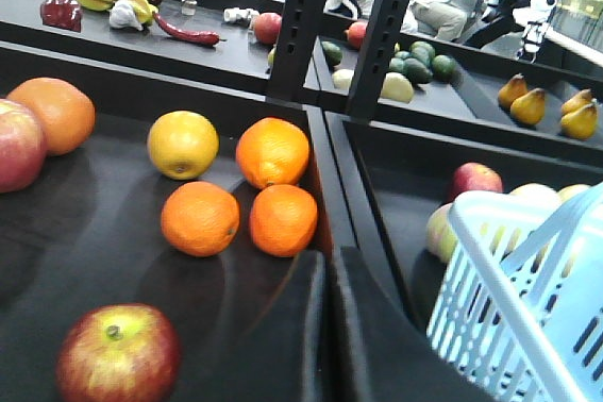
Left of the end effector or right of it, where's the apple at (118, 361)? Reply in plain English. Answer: Looks like left.
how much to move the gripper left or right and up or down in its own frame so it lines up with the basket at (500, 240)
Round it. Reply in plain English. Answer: The alignment correction needed for the basket at (500, 240) in the gripper's own frame is 0.16 metres right and 0.19 metres down.
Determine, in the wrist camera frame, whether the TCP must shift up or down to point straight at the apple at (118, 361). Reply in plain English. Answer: I'd say down.
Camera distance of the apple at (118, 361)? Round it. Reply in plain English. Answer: The camera is 0.31 metres from the apple at (118, 361).
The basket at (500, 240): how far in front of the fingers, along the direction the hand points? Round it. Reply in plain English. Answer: 0.32 metres in the pointing direction.
